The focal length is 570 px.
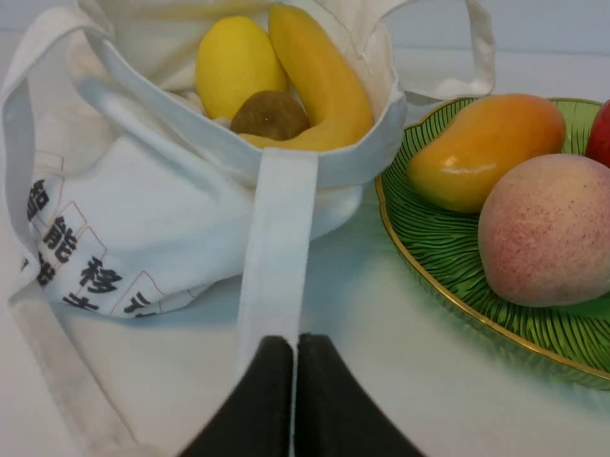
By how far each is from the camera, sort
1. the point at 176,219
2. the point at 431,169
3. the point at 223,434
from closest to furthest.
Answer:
1. the point at 223,434
2. the point at 176,219
3. the point at 431,169

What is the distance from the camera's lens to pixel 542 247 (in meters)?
0.277

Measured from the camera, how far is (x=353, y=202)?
0.878ft

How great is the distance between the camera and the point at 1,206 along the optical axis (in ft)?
1.114

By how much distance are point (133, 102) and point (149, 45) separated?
14.2 cm

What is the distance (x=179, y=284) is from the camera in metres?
0.267

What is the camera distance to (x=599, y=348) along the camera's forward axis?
289 mm

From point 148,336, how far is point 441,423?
0.144 metres

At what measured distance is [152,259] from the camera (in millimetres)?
264

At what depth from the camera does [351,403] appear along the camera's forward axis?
0.087m

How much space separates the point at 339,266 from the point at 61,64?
1.032 ft

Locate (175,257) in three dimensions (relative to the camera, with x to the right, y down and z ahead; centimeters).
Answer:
(-5.9, 1.3, 26.2)

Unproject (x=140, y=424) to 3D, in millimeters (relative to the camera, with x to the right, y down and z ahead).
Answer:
(-71, 85, 245)

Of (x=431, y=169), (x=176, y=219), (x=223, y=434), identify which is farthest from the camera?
(x=431, y=169)

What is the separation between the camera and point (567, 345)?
292mm

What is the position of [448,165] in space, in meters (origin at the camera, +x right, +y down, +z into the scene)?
(0.084, -0.037, 0.339)

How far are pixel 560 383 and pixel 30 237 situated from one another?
26.7cm

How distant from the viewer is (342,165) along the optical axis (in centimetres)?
24.7

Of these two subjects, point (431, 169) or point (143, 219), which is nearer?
point (143, 219)

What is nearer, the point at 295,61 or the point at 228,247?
the point at 228,247

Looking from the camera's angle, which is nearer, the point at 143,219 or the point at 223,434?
the point at 223,434

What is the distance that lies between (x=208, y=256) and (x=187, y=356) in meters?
0.053

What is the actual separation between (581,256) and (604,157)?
96mm
